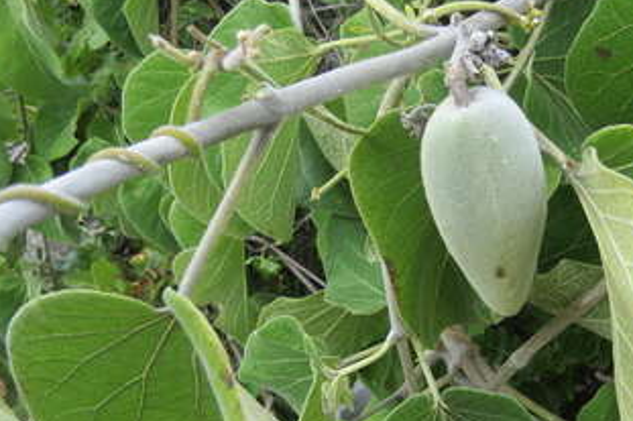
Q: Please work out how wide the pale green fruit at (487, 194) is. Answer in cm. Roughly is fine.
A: 4 centimetres.
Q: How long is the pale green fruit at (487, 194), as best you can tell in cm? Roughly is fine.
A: 8 centimetres.
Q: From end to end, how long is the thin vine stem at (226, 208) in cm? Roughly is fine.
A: 7 centimetres.
